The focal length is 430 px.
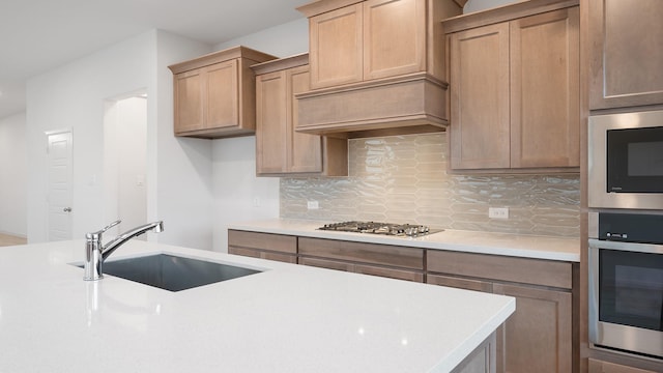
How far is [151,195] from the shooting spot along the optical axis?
433 cm

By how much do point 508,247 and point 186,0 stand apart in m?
3.22

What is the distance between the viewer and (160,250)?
2139mm

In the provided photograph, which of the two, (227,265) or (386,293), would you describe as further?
(227,265)

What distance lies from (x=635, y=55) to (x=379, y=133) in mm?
1847

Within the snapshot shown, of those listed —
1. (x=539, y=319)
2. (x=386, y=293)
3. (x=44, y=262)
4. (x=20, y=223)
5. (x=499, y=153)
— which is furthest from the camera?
(x=20, y=223)

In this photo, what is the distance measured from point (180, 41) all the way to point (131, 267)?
10.6ft

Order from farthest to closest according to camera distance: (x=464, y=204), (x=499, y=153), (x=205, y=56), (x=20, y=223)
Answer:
(x=20, y=223), (x=205, y=56), (x=464, y=204), (x=499, y=153)

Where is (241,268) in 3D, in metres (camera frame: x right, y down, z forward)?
(-0.37, 0.34, 1.77)

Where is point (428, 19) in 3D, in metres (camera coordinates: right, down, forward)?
(0.61, -1.06, 2.74)

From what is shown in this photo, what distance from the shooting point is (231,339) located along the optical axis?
36.1 inches

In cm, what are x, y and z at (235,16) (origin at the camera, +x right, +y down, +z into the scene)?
(-90, -159, 404)

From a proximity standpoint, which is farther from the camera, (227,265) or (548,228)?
(548,228)

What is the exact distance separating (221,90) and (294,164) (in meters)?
1.05

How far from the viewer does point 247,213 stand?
455 cm

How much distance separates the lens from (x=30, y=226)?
6.51m

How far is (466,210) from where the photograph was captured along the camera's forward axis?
122 inches

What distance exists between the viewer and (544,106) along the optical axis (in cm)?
250

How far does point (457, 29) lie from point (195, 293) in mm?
2369

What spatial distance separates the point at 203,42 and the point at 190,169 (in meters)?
1.42

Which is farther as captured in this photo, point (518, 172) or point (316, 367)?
point (518, 172)

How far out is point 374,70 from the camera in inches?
115

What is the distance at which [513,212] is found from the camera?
292 cm
